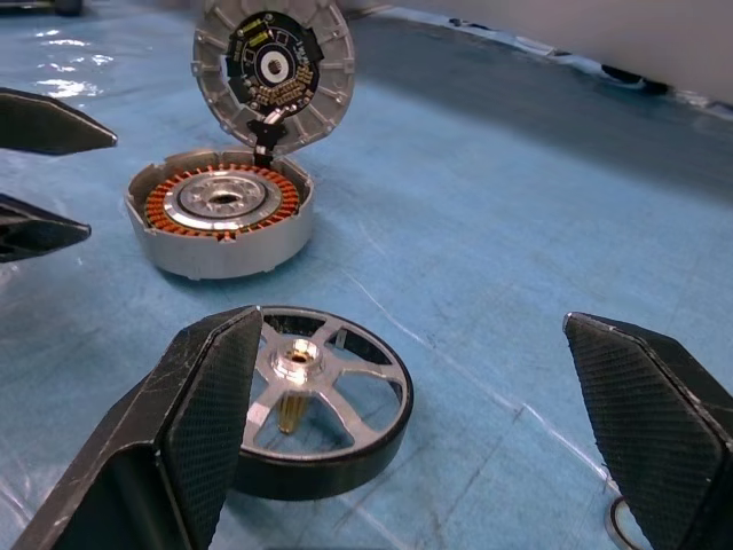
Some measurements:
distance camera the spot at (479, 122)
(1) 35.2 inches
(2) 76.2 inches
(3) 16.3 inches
(3) 16.3 inches
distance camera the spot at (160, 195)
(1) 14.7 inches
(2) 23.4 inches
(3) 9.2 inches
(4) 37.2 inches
(3) 9.2 inches
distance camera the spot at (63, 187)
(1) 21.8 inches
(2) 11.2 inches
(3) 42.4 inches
(2) 11.2 inches
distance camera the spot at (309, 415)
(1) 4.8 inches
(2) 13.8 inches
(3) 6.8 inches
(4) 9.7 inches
(3) 6.8 inches
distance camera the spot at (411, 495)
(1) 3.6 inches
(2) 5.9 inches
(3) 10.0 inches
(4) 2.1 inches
(2) 5.9 inches
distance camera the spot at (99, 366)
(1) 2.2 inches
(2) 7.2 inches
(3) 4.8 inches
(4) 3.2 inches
(2) 7.2 inches
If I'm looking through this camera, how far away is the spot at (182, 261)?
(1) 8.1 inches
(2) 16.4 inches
(1) 8.1 inches
